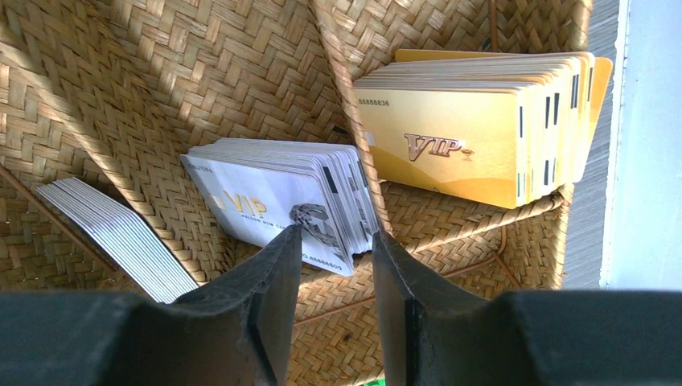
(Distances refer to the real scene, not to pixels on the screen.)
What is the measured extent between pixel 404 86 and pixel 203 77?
94 mm

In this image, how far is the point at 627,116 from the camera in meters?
0.215

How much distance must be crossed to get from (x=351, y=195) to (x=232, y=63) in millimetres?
85

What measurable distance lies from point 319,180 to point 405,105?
0.053 m

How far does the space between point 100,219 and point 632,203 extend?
0.334 meters

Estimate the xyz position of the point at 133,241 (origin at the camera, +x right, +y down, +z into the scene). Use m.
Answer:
(-0.080, 0.018, 0.133)

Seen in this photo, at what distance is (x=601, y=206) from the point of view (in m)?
0.257

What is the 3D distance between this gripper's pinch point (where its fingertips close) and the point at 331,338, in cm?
13.2

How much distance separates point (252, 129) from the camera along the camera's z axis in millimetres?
182

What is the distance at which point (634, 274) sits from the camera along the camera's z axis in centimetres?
31.1

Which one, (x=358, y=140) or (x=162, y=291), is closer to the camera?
(x=358, y=140)

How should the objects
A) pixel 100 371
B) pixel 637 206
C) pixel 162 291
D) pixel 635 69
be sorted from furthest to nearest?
1. pixel 637 206
2. pixel 635 69
3. pixel 162 291
4. pixel 100 371

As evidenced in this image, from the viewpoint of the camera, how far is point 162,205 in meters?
0.144

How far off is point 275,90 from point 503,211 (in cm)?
12.5

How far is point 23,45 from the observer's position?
0.097 m

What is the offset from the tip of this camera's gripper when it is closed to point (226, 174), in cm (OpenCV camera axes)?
(-5.0, -2.6, 0.8)

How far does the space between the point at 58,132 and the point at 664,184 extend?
1.256 ft

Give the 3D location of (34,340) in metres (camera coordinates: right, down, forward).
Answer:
(-0.028, 0.013, 0.031)

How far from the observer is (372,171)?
0.438 ft

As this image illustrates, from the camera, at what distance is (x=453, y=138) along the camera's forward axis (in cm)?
14.7

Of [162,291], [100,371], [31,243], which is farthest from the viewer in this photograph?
[31,243]

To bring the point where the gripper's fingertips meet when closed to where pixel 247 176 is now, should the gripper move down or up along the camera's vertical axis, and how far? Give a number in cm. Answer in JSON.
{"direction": "up", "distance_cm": 2.4}

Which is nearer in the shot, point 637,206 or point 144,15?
point 144,15

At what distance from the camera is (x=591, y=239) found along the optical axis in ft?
0.905

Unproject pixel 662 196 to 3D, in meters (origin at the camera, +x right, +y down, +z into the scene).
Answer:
(0.239, 0.002, 0.258)

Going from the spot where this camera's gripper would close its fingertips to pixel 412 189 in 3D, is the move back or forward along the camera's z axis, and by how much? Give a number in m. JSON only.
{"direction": "forward", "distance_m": 0.045}
